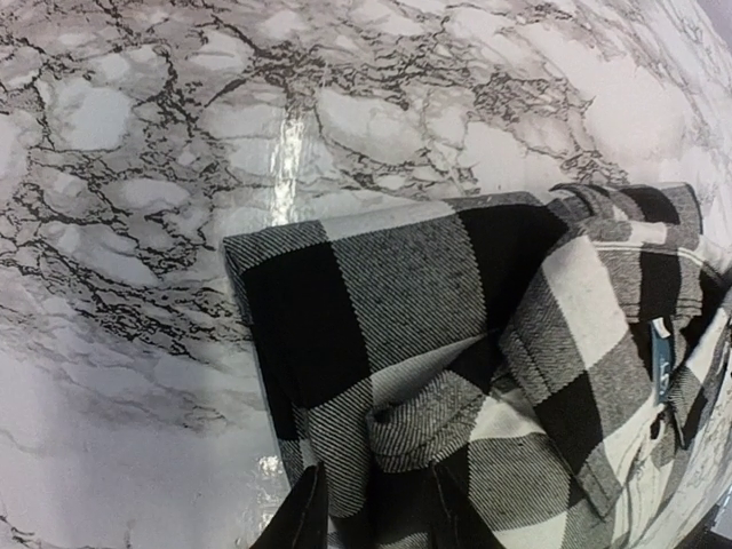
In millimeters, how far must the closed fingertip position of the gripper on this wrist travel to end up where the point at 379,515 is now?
22

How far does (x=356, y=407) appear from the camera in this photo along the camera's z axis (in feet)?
0.33

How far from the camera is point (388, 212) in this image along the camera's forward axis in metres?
0.11

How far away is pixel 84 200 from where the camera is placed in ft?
0.30

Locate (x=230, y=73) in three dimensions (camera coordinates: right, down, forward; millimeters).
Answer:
(-46, -66, 105)

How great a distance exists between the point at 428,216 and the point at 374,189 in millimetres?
24

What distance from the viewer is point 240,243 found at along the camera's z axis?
0.10 m

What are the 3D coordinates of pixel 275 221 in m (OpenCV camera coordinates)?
(-0.030, -0.019, 0.114)

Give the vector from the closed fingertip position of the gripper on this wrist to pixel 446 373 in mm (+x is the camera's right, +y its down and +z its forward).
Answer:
(19, -28, 11)

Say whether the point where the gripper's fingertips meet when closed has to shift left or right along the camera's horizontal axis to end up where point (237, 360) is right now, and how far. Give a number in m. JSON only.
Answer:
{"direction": "left", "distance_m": 0.043}

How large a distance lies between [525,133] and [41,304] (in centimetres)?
19.3

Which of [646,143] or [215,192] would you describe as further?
[646,143]

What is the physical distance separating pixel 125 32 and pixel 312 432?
0.454 feet

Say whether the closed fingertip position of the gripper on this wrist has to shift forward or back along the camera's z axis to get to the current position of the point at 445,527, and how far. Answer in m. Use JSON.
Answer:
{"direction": "back", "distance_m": 0.021}

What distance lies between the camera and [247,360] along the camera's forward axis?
0.371ft

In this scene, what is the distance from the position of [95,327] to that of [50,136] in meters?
0.06

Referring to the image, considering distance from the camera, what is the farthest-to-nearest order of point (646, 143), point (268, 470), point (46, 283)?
point (646, 143)
point (268, 470)
point (46, 283)

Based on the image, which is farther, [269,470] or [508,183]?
[508,183]

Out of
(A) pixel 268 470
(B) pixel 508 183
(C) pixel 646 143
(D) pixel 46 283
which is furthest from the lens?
(C) pixel 646 143

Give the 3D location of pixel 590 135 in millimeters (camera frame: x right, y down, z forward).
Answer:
(114, -77, 171)

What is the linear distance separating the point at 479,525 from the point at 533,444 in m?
0.06

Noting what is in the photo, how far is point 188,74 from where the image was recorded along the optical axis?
10.0cm

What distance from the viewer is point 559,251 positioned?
3.98 inches

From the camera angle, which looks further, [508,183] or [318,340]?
[508,183]

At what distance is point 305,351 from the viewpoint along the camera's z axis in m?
0.10

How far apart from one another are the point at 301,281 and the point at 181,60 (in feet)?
0.27

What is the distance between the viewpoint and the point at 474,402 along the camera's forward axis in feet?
0.35
